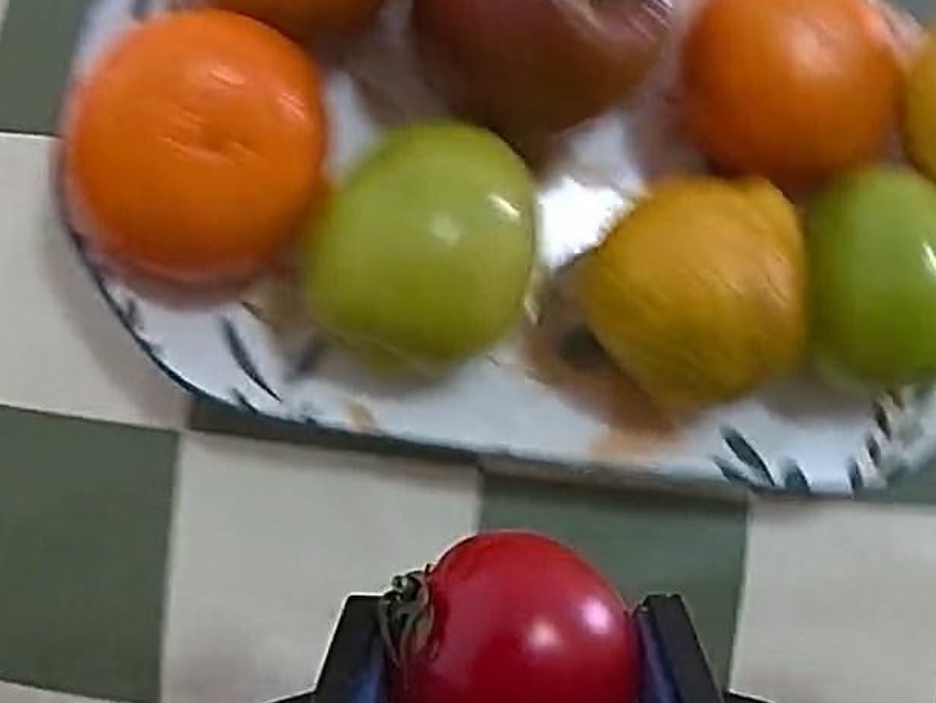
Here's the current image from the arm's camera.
[request] How wide should I open the fingers to get around the green apple at x=419, y=257? Reply in plain English.
[reply] Around 5.1 centimeters, I'd say.
[request] quick check: the oval floral ceramic plate or the green apple at x=419, y=257 closer to cam? Reply in plain English.
[reply] the green apple
